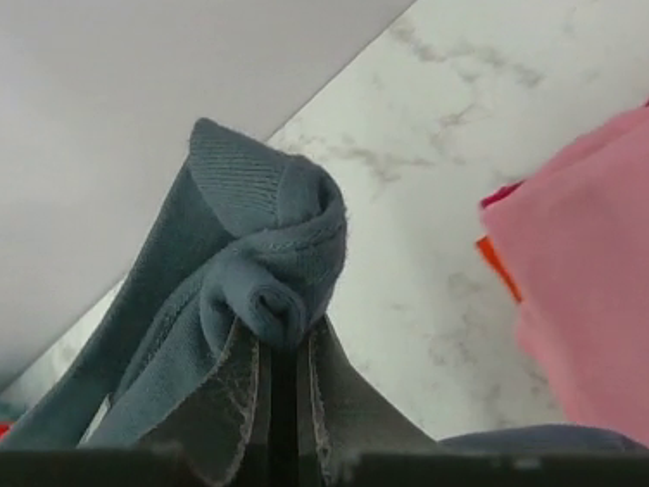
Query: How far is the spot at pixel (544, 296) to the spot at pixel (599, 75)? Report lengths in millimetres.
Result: 162mm
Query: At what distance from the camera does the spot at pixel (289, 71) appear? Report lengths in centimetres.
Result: 57.5cm
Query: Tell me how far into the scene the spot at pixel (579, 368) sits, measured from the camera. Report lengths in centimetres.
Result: 35.3cm
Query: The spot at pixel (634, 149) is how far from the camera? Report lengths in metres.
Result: 0.346m
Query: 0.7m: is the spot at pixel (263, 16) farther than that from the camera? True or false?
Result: false
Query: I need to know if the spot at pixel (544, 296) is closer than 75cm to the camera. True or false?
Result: true
